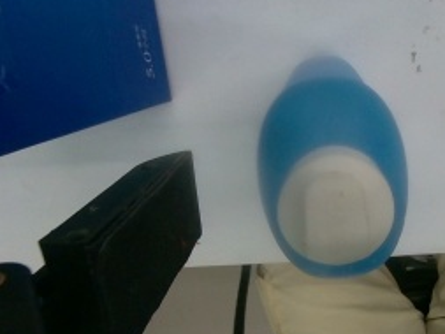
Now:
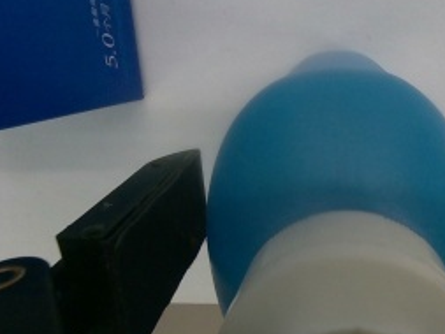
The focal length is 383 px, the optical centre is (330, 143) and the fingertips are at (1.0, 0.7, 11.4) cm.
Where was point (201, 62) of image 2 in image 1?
[216, 69]
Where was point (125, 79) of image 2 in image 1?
[157, 87]
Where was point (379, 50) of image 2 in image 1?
[356, 53]
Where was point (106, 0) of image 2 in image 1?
[144, 26]
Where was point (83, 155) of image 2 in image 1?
[123, 150]
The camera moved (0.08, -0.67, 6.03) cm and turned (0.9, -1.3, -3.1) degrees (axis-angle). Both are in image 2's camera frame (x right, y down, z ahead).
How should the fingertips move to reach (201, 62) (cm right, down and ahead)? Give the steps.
In image 1: (216, 69)
Lens distortion: small
Corrected for the turn = (216, 69) rotated by (-0.9, 1.3, 3.1) degrees = (230, 70)
Disparity in x = 230 - 201 = 29 px
Pixels from centre = 230 - 330 = -100 px
Depth = (focal length * move right - pixels from centre * move ahead) / disparity = (383 * 0.08 - (-100) * 6.03) / 29 = (30.64 - (-603)) / 29 = 633.64 / 29 = 21.8 cm
Right of the camera = (x - centre x) * depth / focal length = (201 - 330) * 21.8 / 383 = -7.3 cm
Down from the camera = (y - centre y) * depth / focal length = (62 - 143) * 21.8 / 383 = -4.6 cm
From the fingertips = (right, down, depth) - fingertips = (-7.3, -4.6, 21.8) - (1.0, 0.7, 11.4) = (-8.3, -5.3, 10.4) cm
Between the fingers? no
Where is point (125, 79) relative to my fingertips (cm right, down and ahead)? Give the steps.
In image 1: (157, 87)
Lens distortion: small
Corrected for the turn = (157, 87) rotated by (-0.9, 1.3, 3.1) degrees = (171, 85)
Disparity in x = 171 - 125 = 46 px
Pixels from centre = 171 - 330 = -159 px
Depth = (focal length * move right - pixels from centre * move ahead) / disparity = (383 * 0.08 - (-159) * 6.03) / 46 = (30.64 - (-958.77)) / 46 = 989.41 / 46 = 21.5 cm
Right of the camera = (x - centre x) * depth / focal length = (125 - 330) * 21.5 / 383 = -11.5 cm
Down from the camera = (y - centre y) * depth / focal length = (79 - 143) * 21.5 / 383 = -3.6 cm
From the fingertips = (right, down, depth) - fingertips = (-11.5, -3.6, 21.5) - (1.0, 0.7, 11.4) = (-12.5, -4.3, 10.1) cm
Between the fingers? no
